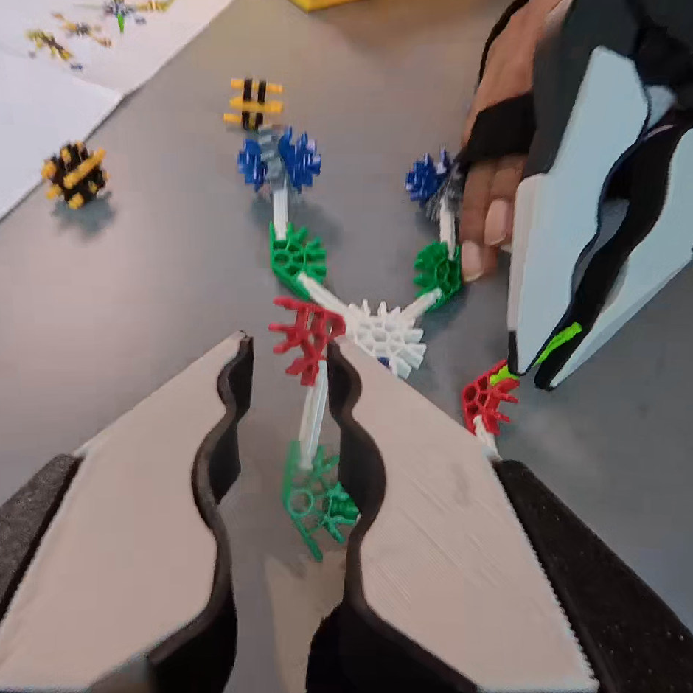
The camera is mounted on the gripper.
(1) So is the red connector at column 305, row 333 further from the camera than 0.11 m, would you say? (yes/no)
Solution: Yes
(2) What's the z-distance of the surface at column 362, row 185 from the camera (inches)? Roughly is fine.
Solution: ~12 in
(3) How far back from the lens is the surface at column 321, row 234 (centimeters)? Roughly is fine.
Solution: ~29 cm
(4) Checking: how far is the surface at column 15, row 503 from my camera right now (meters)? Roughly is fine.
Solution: ~0.08 m
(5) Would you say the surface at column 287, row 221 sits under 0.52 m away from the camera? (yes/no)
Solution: Yes
